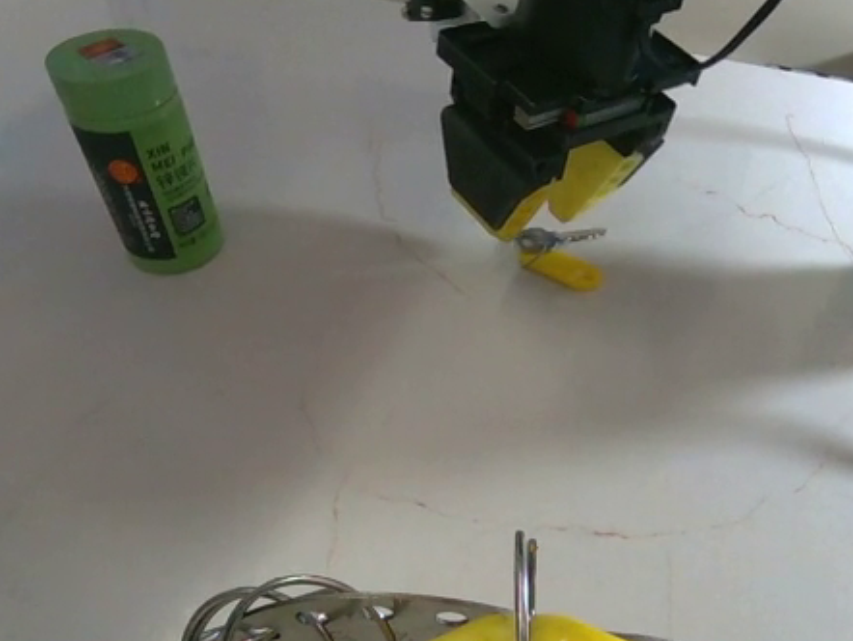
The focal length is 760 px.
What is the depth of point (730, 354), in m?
0.372
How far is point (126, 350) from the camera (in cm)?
35.8
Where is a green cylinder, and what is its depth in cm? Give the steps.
Position in the image: (112, 76)
Edge pixels: (95, 34), (195, 266)
Apparent size = √((195 − 95)² + (266 − 34)²) = 253 px
True size ≈ 11.3 cm
Distance from the camera = focal length × true size ÷ apparent size = 760 × 11.3 ÷ 253 = 33.9 cm
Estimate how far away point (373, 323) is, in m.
0.377
